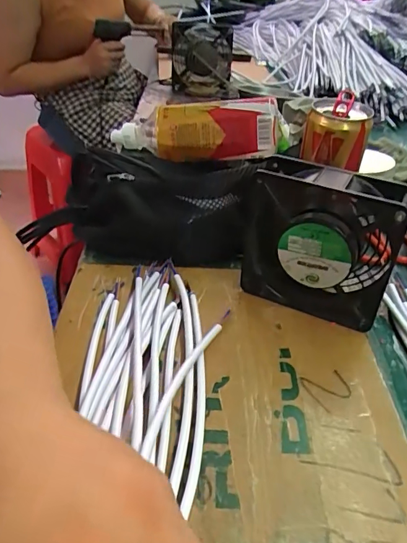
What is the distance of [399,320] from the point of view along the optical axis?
379 millimetres

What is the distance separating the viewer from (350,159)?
402mm

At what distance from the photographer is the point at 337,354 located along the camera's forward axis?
35.2 cm

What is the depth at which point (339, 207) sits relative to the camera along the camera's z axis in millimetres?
335

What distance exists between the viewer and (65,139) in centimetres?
128.4

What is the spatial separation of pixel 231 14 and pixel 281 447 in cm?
145.3

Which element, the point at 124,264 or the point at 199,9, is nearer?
the point at 124,264

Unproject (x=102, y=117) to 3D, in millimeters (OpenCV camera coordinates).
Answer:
(-274, -418, 1208)

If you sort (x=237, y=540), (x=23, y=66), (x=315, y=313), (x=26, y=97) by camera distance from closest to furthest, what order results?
(x=237, y=540) → (x=315, y=313) → (x=23, y=66) → (x=26, y=97)

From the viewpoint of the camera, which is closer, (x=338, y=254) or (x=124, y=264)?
(x=338, y=254)

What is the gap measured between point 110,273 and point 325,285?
200mm

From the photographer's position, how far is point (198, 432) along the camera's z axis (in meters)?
0.294

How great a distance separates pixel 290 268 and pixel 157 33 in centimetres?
99.3

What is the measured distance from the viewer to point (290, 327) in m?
0.379

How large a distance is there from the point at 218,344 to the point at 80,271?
0.512 feet

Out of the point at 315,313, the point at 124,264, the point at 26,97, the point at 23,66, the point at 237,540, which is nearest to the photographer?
the point at 237,540

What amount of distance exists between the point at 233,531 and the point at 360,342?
7.31 inches

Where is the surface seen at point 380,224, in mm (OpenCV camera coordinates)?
(127, -34, 316)

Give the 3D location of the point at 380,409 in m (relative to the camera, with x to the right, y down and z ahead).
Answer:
(0.127, 0.099, 0.314)

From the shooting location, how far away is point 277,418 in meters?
0.305

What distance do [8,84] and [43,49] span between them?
134 millimetres

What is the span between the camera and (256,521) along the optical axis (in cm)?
24.9

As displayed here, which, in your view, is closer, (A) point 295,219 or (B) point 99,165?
(A) point 295,219
